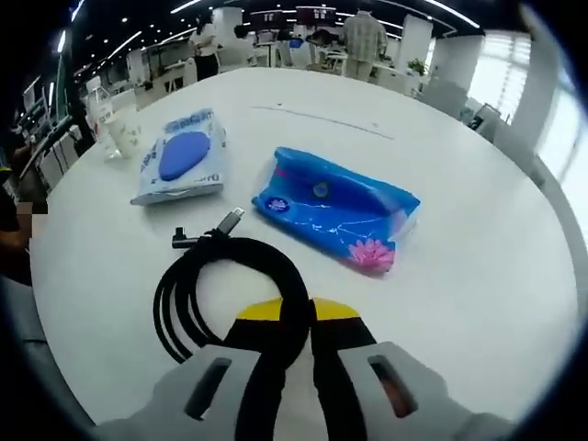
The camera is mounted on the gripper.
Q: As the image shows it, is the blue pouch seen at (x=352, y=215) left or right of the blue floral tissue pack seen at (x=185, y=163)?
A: Right
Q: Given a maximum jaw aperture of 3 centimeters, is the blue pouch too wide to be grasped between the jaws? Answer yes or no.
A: Yes
